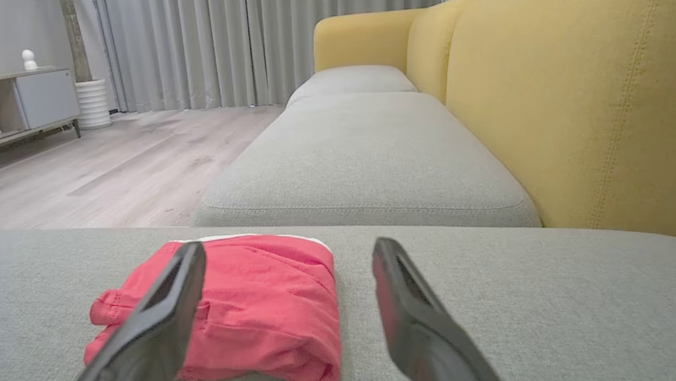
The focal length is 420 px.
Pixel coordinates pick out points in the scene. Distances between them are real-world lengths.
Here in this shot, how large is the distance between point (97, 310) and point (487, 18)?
3.808 ft

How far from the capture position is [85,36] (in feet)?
11.128

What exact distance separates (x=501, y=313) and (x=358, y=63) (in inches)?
104.28

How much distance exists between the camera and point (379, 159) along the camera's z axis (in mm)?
777

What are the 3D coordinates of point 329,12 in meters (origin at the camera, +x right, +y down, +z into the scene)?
(-0.079, -1.439, 3.485)

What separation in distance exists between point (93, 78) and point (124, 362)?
13.531 feet

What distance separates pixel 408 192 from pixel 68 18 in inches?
130.82

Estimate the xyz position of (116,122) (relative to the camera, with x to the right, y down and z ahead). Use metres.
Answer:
(-1.859, -0.577, 3.327)

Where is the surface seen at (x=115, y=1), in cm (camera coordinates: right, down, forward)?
(-194.1, -166.3, 350.8)

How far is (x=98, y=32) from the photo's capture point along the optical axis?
356.7cm

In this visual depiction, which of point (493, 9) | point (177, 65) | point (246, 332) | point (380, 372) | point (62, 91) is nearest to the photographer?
point (246, 332)

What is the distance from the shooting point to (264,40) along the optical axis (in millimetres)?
3568

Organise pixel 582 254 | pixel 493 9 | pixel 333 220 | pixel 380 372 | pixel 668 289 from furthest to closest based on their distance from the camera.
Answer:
pixel 493 9
pixel 333 220
pixel 582 254
pixel 668 289
pixel 380 372

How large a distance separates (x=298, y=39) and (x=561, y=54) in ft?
10.272

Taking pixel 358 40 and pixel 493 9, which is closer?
pixel 493 9

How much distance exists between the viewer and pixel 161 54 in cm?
363.1

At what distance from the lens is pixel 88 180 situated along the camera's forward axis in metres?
1.897

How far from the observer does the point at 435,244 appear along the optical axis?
0.443 metres

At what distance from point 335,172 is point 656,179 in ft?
1.421

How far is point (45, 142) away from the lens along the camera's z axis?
9.013ft

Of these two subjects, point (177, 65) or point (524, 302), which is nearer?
point (524, 302)

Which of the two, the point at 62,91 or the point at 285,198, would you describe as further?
the point at 62,91

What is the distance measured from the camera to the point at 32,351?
271 millimetres
